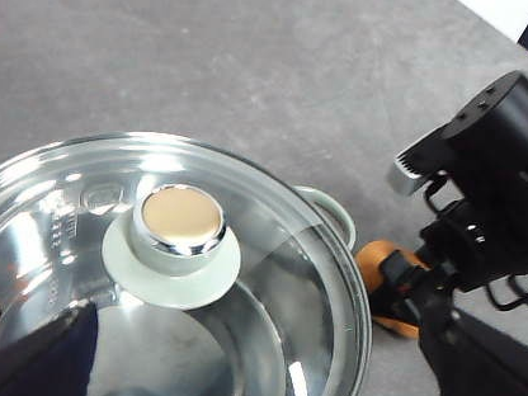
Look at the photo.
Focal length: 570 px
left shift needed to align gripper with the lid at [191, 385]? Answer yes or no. Yes.
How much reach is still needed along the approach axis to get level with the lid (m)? About 0.228 meters.
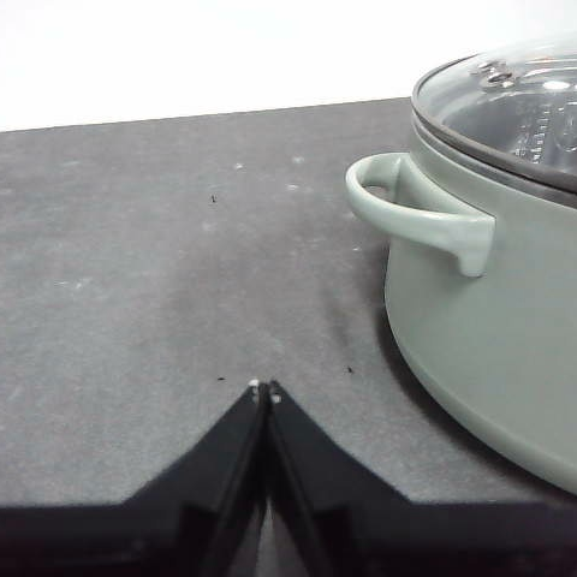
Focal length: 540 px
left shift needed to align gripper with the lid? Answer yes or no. No.
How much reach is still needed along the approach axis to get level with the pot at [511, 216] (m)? About 0.070 meters.
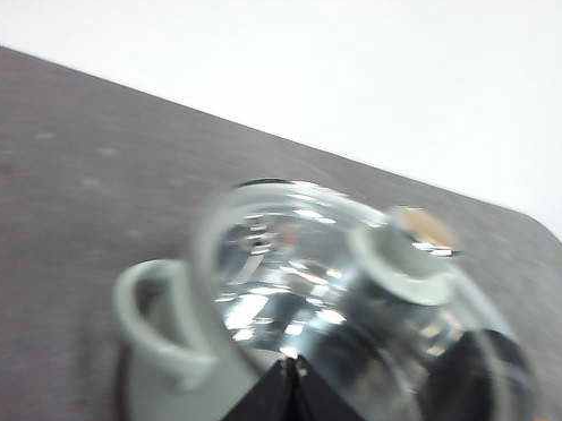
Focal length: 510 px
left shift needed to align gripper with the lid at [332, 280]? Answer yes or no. No.
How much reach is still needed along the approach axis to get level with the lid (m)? About 0.277 meters.
